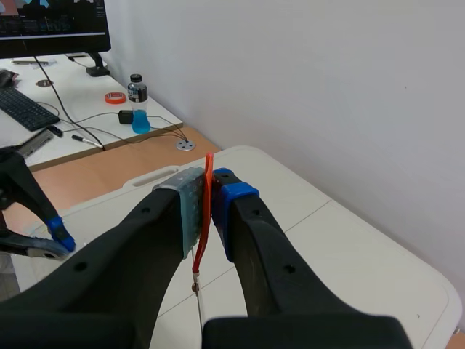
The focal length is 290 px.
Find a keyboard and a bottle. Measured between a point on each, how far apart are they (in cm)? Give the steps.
Keyboard: pixel (19, 107), depth ≈ 113.5 cm
Bottle: pixel (138, 92), depth ≈ 100.6 cm
Difference in the image plane ≈ 52.9 cm
Depth difference = 113.5 - 100.6 = 12.9 cm
Distance = √(difference in the image plane² + depth difference²) = √(52.9² + 12.9²) = 54.5 cm
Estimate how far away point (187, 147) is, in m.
1.077
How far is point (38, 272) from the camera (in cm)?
41.0
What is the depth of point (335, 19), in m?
0.602
